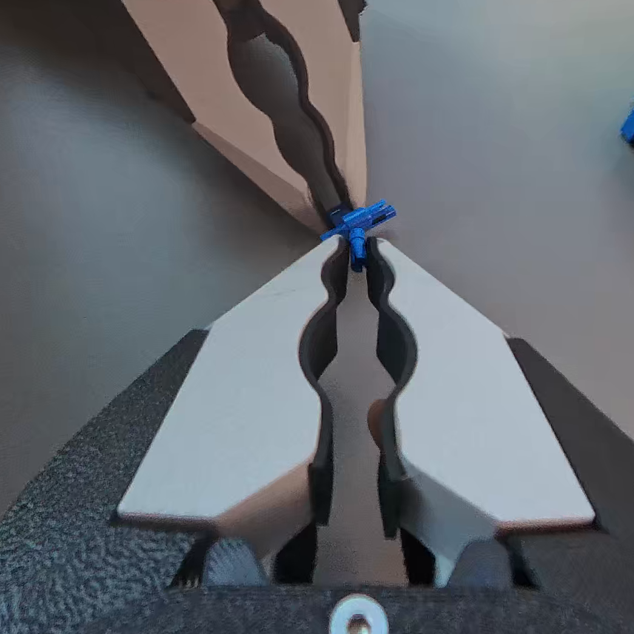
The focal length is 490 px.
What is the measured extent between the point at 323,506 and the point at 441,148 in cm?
17.7

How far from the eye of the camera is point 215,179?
0.211m

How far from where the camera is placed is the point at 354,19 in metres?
0.157

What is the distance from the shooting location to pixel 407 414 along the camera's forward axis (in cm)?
7.8

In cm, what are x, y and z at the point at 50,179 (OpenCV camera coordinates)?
(-11.2, -5.9, 21.7)

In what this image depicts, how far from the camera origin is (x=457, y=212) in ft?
0.647

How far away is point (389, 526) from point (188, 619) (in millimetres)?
100

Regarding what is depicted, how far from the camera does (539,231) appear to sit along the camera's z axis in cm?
19.1

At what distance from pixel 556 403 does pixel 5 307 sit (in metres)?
0.196

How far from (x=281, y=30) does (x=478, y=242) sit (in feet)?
0.349

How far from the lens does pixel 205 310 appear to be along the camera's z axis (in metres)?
0.190

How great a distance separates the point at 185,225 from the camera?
204 millimetres

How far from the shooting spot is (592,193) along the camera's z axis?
196mm

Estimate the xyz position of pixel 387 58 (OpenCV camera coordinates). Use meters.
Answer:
(0.036, -0.129, 0.232)

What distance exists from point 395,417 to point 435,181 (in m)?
0.151

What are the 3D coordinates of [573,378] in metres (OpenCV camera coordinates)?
(0.093, 0.022, 0.168)

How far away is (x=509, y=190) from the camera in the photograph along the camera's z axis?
199 millimetres
